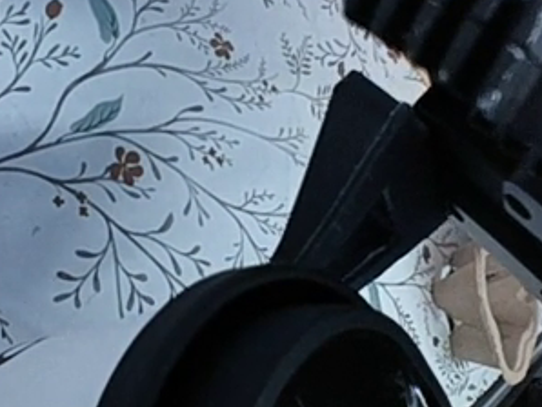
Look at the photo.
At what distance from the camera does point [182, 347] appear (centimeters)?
I'd estimate 9.3 centimetres.
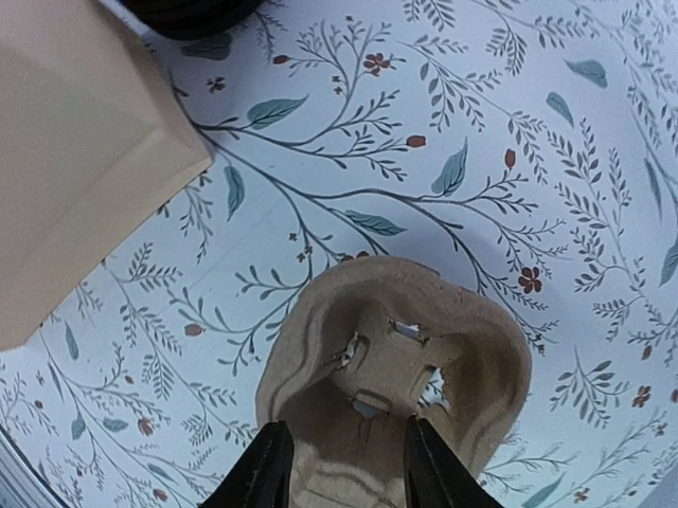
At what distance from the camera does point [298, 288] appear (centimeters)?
I'd estimate 17.6 centimetres.
